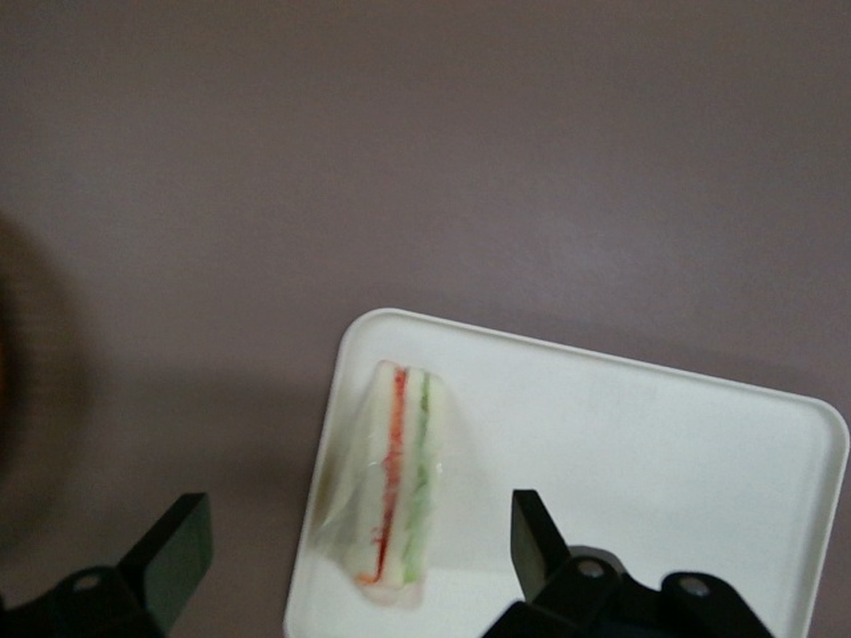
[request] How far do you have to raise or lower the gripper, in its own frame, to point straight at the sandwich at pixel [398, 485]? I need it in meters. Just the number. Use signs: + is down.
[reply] 0.095
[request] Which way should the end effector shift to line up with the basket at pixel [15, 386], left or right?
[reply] left
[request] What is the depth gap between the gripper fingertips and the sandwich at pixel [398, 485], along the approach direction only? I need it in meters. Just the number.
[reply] 0.193
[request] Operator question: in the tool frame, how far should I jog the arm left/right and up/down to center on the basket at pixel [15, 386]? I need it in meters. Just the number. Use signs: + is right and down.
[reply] [-0.284, 0.025]
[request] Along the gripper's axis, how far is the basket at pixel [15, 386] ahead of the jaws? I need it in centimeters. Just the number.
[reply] 20.6
